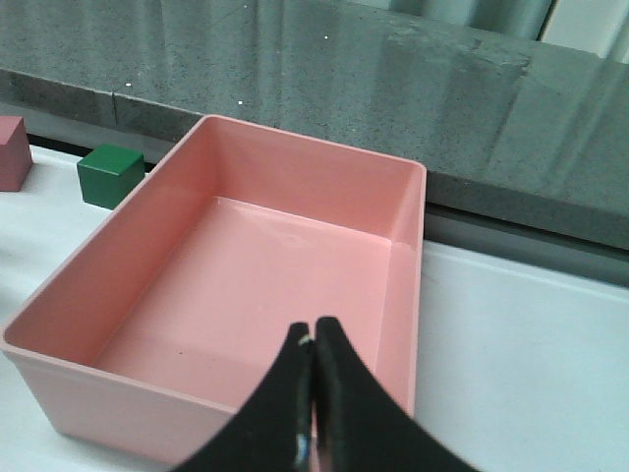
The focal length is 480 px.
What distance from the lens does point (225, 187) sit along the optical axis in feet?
1.806

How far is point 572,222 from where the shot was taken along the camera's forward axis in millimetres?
508

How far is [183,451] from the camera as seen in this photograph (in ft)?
0.993

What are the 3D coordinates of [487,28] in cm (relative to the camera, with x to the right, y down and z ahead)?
(36.5, -40.6, 101.0)

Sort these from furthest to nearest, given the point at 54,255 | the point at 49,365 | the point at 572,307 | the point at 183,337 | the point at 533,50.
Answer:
the point at 533,50, the point at 572,307, the point at 54,255, the point at 183,337, the point at 49,365

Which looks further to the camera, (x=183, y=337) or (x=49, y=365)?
(x=183, y=337)

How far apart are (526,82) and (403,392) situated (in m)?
0.642

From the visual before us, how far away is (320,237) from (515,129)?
29.9 centimetres

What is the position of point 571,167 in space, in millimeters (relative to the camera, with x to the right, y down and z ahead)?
(297, -65, 558)

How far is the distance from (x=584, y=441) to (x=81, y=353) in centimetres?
39.4

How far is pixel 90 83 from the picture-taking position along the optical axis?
535 mm

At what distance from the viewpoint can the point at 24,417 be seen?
1.099 ft

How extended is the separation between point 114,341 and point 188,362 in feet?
0.202

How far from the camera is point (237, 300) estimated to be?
1.446 feet

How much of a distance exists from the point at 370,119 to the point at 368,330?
0.267 m

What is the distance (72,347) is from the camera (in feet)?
1.113

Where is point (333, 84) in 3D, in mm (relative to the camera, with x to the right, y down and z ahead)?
(30, -189, 652)

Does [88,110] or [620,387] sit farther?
[88,110]

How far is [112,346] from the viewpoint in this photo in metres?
0.384

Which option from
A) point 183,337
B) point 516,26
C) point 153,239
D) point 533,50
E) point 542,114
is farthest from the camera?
point 516,26

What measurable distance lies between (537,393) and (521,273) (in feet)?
0.518

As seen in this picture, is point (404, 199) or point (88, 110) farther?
point (88, 110)

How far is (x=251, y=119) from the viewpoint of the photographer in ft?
1.758
